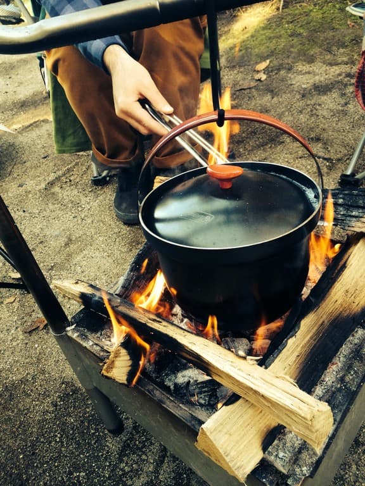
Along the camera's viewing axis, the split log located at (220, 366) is 26.6 inches out.
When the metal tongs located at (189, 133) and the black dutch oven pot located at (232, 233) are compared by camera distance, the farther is the metal tongs.
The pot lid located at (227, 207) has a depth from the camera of 29.2 inches.
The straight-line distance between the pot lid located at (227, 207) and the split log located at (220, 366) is 8.2 inches.
